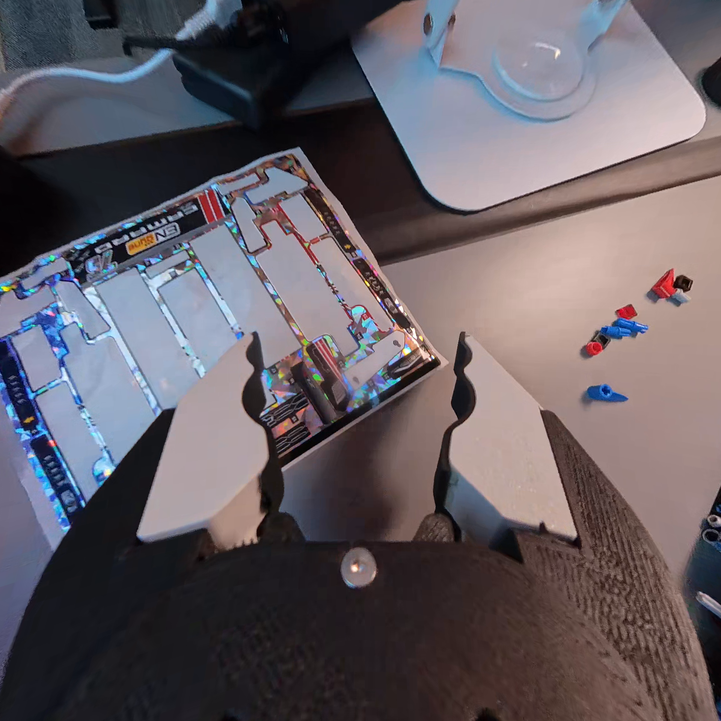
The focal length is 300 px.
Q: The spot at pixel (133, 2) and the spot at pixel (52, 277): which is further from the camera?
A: spot at pixel (133, 2)
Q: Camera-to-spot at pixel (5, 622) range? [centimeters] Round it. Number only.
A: 13
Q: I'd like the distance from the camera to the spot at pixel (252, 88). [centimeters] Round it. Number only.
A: 17
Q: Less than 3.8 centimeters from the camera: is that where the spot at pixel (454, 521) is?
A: no
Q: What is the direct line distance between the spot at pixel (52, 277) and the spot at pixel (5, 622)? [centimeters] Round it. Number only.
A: 16
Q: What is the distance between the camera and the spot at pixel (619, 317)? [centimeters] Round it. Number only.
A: 18
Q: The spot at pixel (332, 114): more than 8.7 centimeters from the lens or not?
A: yes
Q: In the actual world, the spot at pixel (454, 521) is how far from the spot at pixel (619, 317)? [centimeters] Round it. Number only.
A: 18
